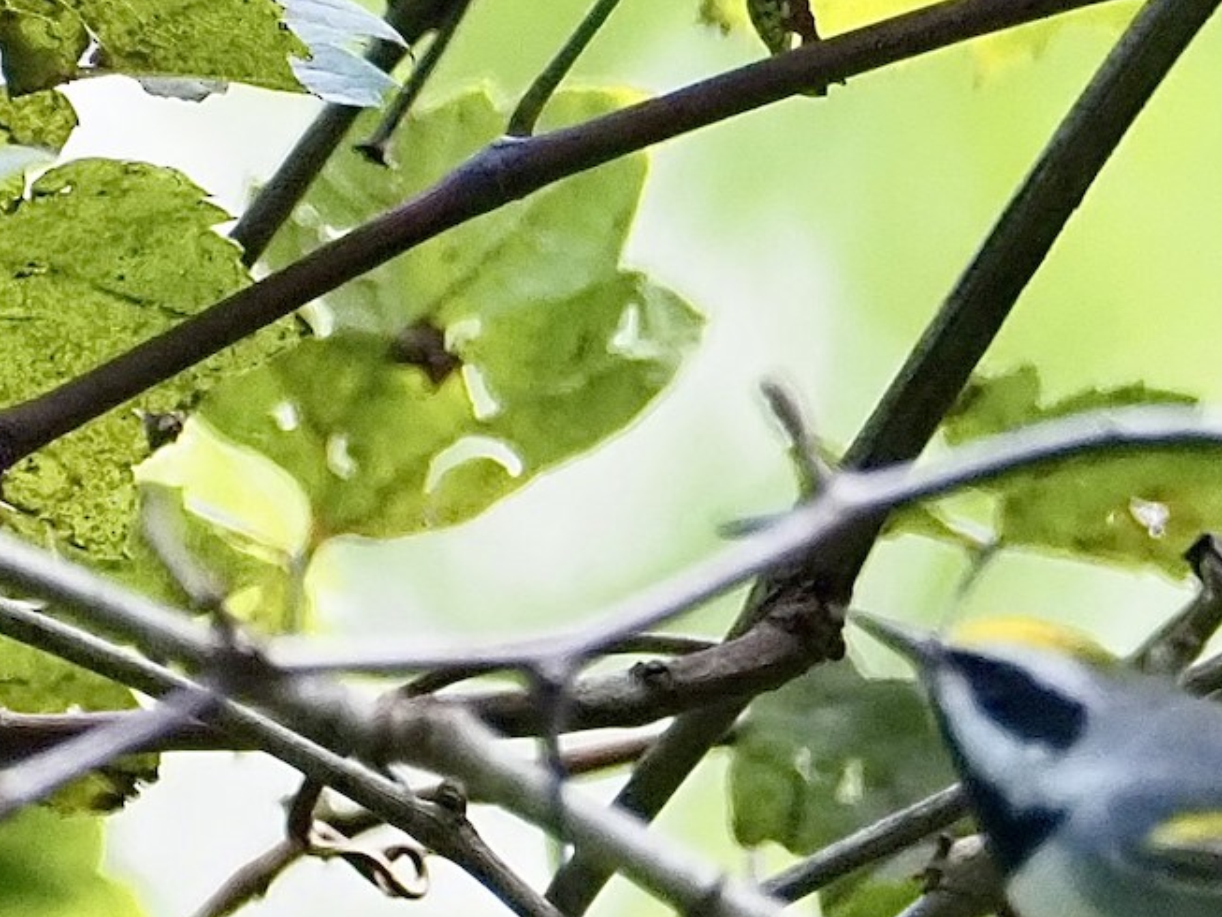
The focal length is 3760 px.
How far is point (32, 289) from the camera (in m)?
0.458
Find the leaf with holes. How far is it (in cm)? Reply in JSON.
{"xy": [463, 339], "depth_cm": 55.3}
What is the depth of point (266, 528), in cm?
57.9
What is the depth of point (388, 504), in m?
0.552
